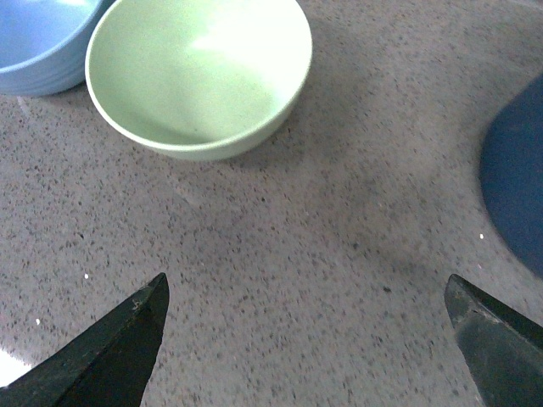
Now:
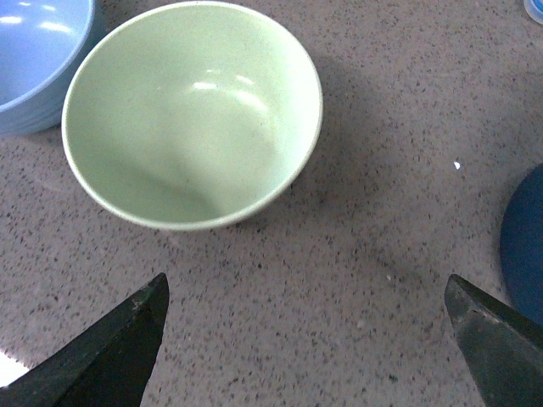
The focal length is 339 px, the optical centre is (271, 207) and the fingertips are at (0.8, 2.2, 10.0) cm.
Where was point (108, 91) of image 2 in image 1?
[123, 49]
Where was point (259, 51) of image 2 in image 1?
[254, 9]
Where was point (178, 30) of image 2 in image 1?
out of view
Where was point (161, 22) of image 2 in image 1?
out of view
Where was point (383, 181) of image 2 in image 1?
[372, 122]
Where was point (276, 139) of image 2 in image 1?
[272, 89]
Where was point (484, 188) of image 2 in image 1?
[463, 125]
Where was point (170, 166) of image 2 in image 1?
[180, 118]
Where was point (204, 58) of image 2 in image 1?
[206, 21]
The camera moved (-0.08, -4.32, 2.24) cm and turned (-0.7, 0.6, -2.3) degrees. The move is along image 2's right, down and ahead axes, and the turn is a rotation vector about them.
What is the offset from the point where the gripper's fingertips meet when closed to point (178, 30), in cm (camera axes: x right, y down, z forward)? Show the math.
In image 1: out of view, so can't triangulate
Depth by eye ≈ 19.7 cm
Right of the camera = (x − centre x) × depth ÷ focal length = (178 − 271) × 19.7 ÷ 339 = -5.4 cm
Down from the camera = (y − centre y) × depth ÷ focal length = (30 − 207) × 19.7 ÷ 339 = -10.3 cm
Offset = (right, down, depth) − fingertips = (-5.4, -10.3, 19.7) − (0.8, 2.2, 10.0) = (-6.2, -12.5, 9.7) cm
Between the fingers? no
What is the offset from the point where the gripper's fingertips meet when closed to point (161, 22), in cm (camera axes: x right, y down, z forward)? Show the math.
In image 1: out of view, so can't triangulate
Depth by eye ≈ 19.2 cm
Right of the camera = (x − centre x) × depth ÷ focal length = (161 − 271) × 19.2 ÷ 339 = -6.2 cm
Down from the camera = (y − centre y) × depth ÷ focal length = (22 − 207) × 19.2 ÷ 339 = -10.5 cm
Offset = (right, down, depth) − fingertips = (-6.2, -10.5, 19.2) − (0.8, 2.2, 10.0) = (-7.0, -12.7, 9.2) cm
Between the fingers? no
